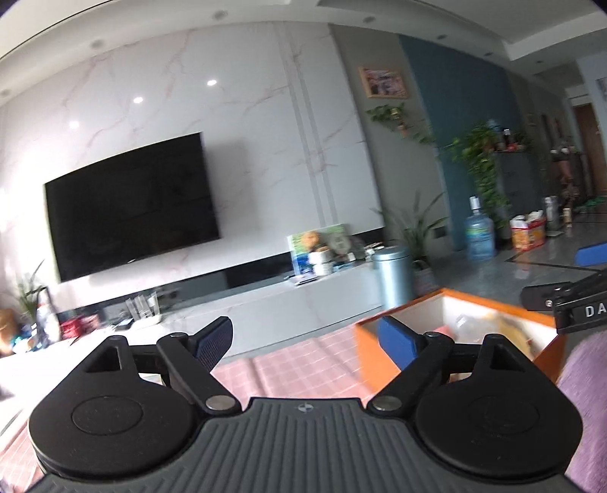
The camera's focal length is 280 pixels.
Compute the norm of the vector from the point at [104, 230] to the point at [331, 123]. (in m)
1.80
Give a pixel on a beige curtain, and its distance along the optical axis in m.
Not in frame.
Find any box and give the pixel.
[413, 309]
